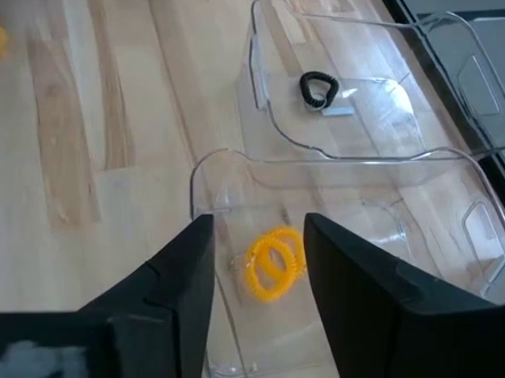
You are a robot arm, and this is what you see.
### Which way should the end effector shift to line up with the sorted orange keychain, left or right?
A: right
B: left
A

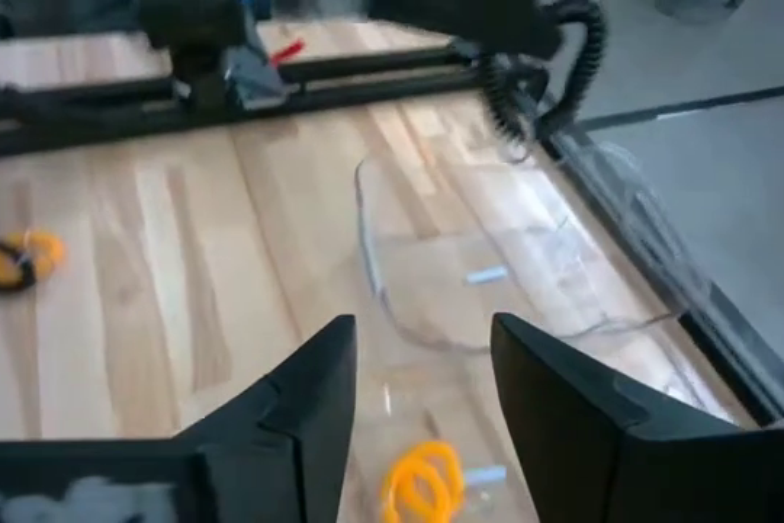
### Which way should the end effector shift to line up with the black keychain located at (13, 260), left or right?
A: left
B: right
A

